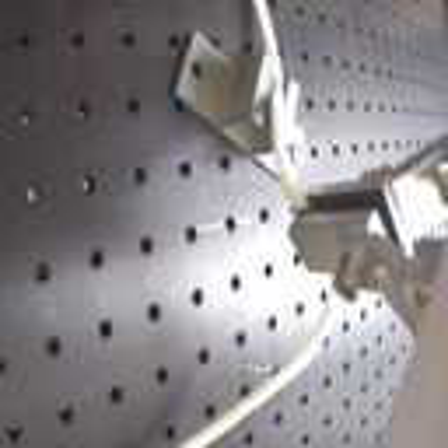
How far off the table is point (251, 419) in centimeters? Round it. 0
